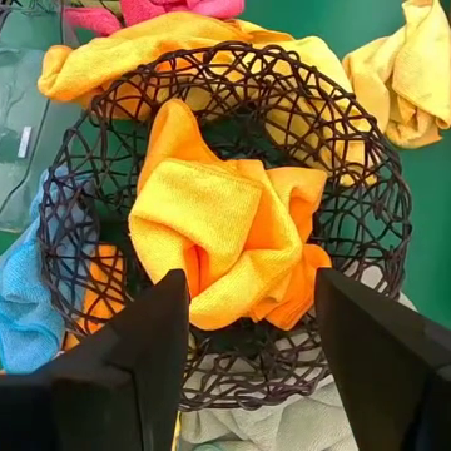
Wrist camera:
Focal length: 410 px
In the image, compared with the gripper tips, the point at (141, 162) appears higher.
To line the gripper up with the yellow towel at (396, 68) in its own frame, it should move 178 mm right and 60 mm up.
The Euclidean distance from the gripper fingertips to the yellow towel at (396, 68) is 392 mm.
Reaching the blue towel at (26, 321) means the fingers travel 179 mm left, 157 mm down and 218 mm forward.
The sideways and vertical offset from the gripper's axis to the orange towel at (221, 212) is 3 mm left and 50 mm down.
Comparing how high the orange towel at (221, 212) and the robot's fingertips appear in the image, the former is higher.
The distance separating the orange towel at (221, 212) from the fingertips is 219 mm.
